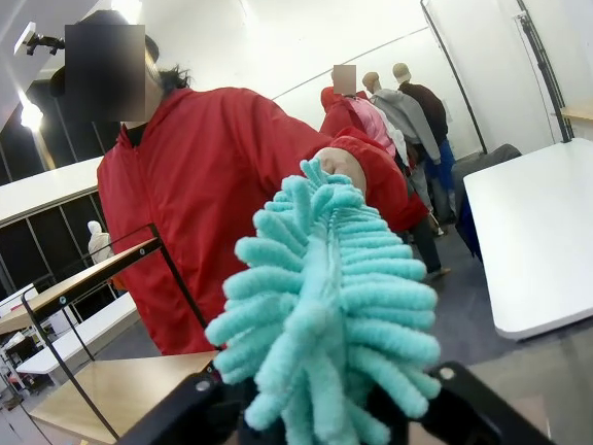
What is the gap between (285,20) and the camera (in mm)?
4258

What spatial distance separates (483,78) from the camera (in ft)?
13.979

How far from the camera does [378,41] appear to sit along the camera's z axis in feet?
13.899

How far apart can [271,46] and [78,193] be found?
3494mm

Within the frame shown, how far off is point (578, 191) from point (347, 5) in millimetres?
4116

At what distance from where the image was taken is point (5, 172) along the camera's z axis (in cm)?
375.1

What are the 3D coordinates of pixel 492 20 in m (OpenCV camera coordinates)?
(2.531, -2.631, 3.898)

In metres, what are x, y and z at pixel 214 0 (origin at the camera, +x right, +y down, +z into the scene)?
(-1.075, -2.888, 4.222)

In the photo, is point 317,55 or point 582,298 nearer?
point 582,298

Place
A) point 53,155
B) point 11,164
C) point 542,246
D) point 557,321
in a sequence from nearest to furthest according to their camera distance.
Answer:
point 557,321 → point 542,246 → point 11,164 → point 53,155

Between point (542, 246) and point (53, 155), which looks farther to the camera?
point (53, 155)

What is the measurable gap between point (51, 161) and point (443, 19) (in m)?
5.598

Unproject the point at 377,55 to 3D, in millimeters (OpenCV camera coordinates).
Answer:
(1018, -2123, 4363)

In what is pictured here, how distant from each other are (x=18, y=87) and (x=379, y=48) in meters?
3.997

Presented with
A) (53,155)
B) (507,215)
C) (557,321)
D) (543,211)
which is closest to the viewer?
(557,321)

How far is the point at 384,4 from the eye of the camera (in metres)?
4.015

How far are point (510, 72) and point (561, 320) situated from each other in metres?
4.854

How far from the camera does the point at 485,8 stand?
3859mm

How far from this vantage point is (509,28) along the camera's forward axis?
3895 mm

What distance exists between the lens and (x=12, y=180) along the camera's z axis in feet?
12.686

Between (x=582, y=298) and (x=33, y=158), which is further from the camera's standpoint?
(x=33, y=158)

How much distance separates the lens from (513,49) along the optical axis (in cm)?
399.0

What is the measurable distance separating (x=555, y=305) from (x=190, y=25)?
5121mm
